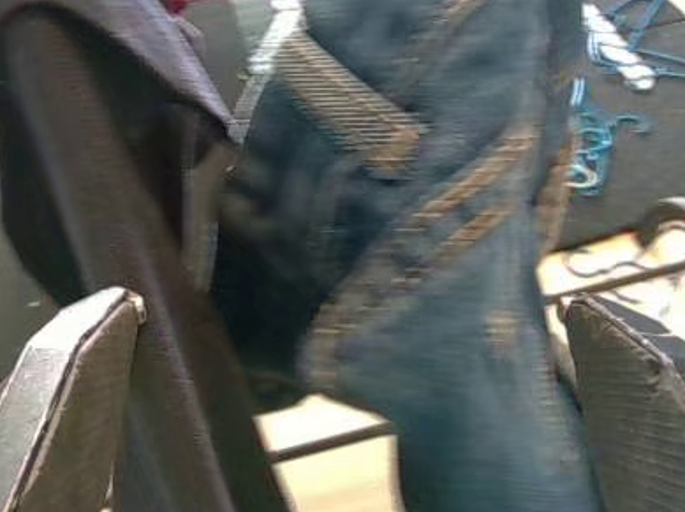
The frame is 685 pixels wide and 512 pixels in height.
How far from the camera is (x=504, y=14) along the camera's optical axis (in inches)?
7.75

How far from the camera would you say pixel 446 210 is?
199mm

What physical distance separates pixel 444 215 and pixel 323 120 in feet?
0.139

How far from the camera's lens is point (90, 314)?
0.310ft

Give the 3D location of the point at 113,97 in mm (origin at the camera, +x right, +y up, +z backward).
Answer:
(-49, 34, -150)

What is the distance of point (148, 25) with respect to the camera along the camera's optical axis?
0.147 m

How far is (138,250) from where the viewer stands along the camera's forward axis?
13.7 cm

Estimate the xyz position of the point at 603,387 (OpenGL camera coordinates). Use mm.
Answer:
(35, -18, -100)

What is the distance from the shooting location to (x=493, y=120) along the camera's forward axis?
7.85 inches

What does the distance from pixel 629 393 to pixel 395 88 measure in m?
0.122

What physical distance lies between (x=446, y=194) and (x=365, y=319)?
4.1 cm

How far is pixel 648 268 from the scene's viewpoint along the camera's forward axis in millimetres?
1027

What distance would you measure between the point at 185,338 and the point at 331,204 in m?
0.082

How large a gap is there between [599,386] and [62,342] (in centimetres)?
7.1

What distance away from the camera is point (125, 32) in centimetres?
14.4

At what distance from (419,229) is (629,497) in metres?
0.115

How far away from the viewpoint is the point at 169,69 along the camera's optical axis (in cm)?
14.6

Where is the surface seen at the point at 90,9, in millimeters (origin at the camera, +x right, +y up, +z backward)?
(-52, 51, -145)
